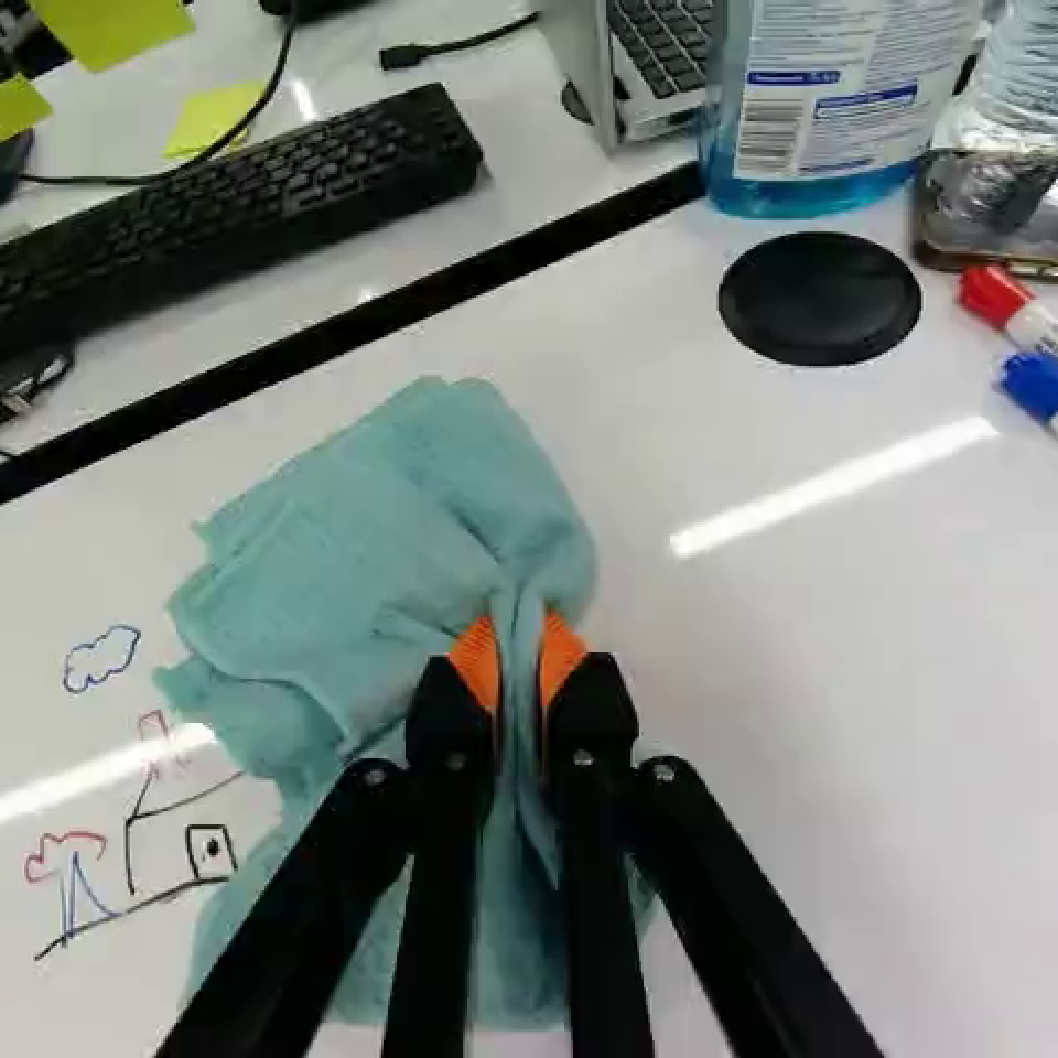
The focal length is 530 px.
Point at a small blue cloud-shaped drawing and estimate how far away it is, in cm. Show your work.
Position in the image: (100, 660)
Opposite edges: (62, 678), (139, 637)
Size in the image = √((139 − 62)² + (678 − 637)²) = 87 px
Actual size ≈ 4.2 cm
Distance from the camera = focal length × actual size ÷ size in the image = 530 × 4.2 ÷ 87 = 25.6 cm
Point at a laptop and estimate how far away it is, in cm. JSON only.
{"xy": [633, 56], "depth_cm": 32.8}
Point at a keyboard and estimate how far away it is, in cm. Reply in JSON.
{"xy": [285, 197], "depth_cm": 32.0}
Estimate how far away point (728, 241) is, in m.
0.284
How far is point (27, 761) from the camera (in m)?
0.232
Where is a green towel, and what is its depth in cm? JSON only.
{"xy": [428, 519], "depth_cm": 21.7}
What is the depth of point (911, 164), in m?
0.258
